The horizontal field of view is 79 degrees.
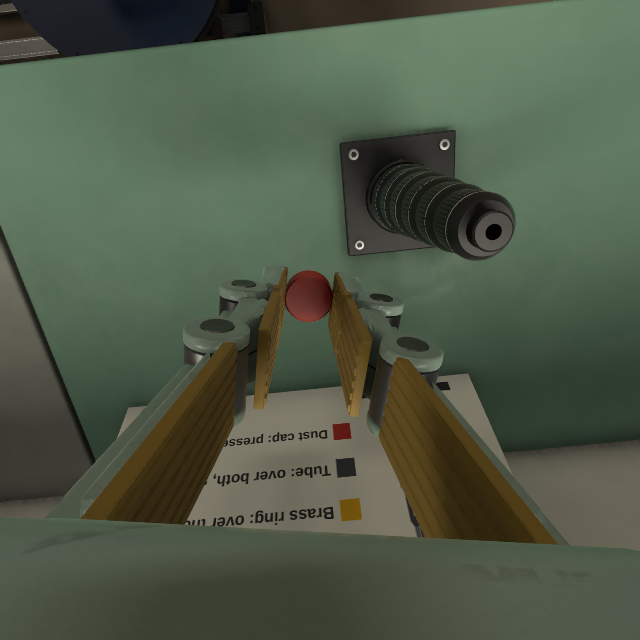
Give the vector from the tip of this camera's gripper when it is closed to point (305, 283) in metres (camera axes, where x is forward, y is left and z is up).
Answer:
(0.011, 0.002, 0.015)

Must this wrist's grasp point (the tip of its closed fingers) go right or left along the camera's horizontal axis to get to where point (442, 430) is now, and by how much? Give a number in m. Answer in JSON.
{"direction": "right", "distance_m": 0.034}

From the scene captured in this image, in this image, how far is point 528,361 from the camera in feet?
1.551

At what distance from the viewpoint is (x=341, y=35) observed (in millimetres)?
344

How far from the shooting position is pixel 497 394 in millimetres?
490

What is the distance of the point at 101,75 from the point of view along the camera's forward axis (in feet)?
1.153

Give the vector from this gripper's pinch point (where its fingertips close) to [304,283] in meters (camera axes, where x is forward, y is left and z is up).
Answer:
(0.011, 0.003, 0.015)

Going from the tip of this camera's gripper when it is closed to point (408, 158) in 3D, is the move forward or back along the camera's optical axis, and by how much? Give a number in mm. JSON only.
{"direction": "forward", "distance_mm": 173}

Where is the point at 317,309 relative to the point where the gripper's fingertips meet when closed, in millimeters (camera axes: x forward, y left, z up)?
(16, -4, 1)

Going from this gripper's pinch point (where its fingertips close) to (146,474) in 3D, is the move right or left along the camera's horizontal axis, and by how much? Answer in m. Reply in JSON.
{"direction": "left", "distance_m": 0.025}

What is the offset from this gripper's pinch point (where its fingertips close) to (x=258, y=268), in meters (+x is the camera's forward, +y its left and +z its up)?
(0.222, 0.061, 0.051)

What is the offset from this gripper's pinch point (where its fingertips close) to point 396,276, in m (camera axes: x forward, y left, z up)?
(0.229, -0.090, 0.043)

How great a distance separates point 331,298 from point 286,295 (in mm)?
25

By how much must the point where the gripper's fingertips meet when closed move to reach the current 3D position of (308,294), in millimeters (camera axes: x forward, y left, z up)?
(13, 1, 9)

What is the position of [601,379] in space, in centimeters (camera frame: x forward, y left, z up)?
(48.5, -35.2, -7.4)

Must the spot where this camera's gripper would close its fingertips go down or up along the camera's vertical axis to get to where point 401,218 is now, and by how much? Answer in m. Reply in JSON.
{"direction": "up", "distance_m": 0.070}

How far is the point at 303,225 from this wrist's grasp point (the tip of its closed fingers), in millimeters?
226

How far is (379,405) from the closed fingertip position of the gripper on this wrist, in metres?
0.081

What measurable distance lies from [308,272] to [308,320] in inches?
1.06

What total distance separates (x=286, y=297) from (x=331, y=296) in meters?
0.025
